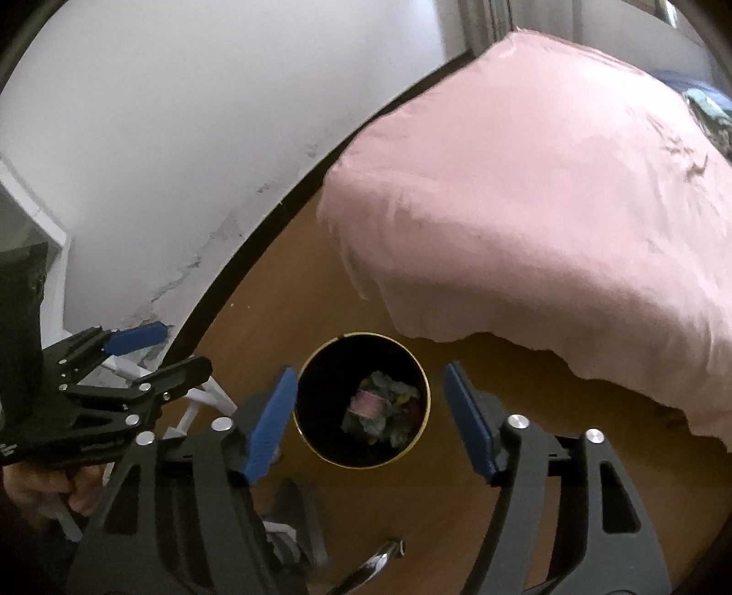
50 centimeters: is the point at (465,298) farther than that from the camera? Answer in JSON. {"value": false}
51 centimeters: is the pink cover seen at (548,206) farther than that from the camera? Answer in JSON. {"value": false}
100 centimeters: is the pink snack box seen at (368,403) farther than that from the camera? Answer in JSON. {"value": false}
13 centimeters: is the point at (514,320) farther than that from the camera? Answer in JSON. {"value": true}
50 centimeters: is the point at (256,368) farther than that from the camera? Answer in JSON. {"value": true}
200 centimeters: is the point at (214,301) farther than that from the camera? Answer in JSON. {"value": false}
